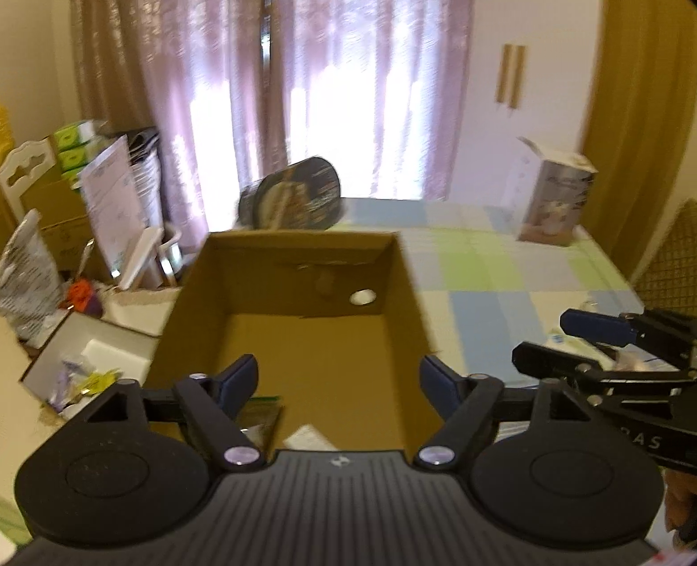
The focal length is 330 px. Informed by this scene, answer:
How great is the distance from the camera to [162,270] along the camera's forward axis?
4.370ft

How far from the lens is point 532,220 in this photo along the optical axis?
22.26 inches

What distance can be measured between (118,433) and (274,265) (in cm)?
32.0

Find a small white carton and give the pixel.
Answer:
(305, 437)

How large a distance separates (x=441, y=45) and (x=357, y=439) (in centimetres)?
146.9

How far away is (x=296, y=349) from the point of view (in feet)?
1.276

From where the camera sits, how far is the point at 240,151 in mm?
1359

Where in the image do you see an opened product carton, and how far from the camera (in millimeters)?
(554, 205), 537 millimeters

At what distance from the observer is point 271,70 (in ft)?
3.695

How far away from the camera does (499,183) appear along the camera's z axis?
104.1 centimetres

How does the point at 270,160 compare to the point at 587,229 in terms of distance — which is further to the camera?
the point at 270,160

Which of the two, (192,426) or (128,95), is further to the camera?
(128,95)

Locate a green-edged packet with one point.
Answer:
[256,417]

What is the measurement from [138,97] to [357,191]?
1.193 metres

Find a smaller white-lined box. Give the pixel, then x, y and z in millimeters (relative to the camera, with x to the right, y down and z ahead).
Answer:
(100, 357), at (-607, 186, 638)

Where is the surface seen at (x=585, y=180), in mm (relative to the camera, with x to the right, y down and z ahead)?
(452, -192, 494)

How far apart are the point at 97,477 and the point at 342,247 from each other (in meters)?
0.329

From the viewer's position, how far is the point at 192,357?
11.88 inches

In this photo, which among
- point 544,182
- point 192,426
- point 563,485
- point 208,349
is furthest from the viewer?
point 544,182

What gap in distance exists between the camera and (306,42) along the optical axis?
108.5 cm

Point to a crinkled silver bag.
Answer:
(22,286)

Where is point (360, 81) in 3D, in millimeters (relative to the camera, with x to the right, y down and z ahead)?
(54, -849, 1227)

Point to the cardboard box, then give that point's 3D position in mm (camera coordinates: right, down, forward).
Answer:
(301,335), at (-58, 64, 404)
